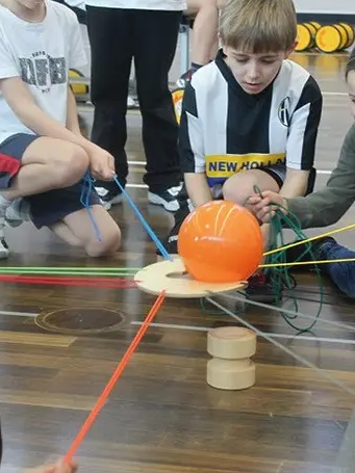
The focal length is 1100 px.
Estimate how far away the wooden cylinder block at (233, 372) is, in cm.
261.1
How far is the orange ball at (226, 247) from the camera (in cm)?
284.2
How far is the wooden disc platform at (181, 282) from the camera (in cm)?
289.3
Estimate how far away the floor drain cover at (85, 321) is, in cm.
304.9
